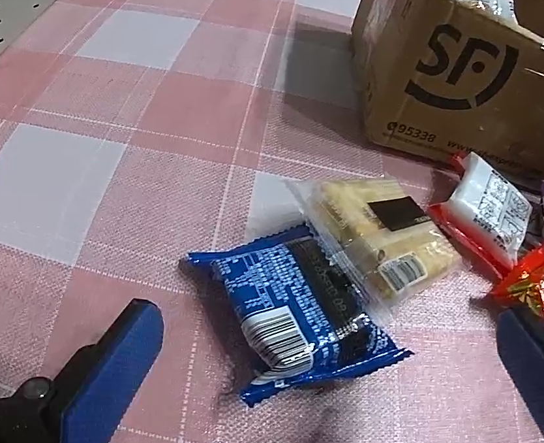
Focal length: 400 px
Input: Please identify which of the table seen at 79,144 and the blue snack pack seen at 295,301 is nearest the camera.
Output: The blue snack pack
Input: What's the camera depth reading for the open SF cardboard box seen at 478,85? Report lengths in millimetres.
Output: Approximately 231 mm
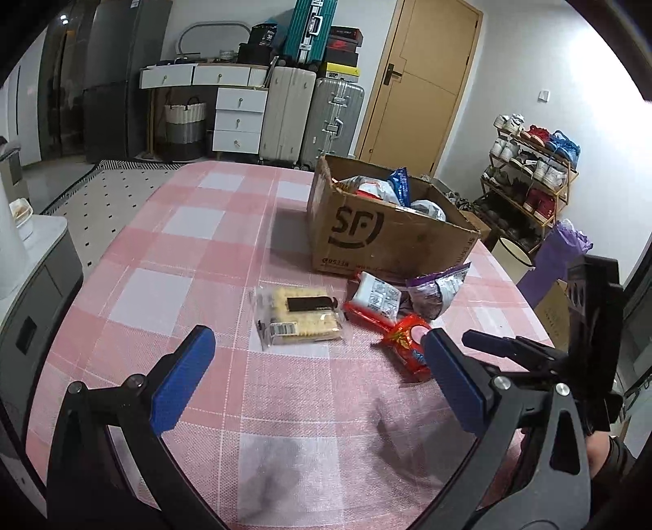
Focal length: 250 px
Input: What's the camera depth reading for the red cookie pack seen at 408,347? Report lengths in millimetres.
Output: Approximately 269 mm
